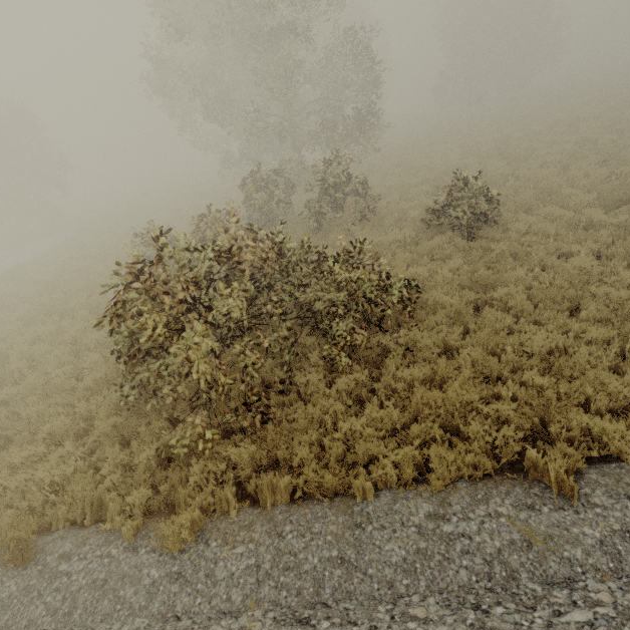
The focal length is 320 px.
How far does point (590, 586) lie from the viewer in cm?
305

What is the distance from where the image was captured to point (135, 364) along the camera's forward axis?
5.27m

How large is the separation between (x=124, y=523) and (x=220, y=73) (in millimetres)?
26880

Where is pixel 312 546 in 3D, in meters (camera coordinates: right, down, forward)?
(-0.03, 2.77, 3.85)

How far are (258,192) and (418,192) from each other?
283 inches

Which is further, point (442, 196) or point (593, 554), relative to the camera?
point (442, 196)

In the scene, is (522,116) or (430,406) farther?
(522,116)

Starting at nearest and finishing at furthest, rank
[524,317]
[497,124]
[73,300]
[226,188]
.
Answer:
[524,317]
[73,300]
[497,124]
[226,188]

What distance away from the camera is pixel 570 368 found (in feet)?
18.4

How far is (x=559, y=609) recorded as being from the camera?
2917mm

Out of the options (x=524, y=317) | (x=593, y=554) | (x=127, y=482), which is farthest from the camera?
(x=524, y=317)

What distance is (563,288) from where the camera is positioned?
23.5 ft

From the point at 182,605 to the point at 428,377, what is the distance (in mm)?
4683

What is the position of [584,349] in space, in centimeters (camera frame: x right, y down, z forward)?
(473, 61, 566)

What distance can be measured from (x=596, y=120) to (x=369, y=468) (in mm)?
25049

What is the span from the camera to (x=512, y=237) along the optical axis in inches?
376

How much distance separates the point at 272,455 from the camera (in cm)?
534

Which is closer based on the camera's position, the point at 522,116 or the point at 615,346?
the point at 615,346

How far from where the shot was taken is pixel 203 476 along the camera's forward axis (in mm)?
5150

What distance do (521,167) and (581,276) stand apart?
10.9m

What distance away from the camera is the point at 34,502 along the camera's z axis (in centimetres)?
523
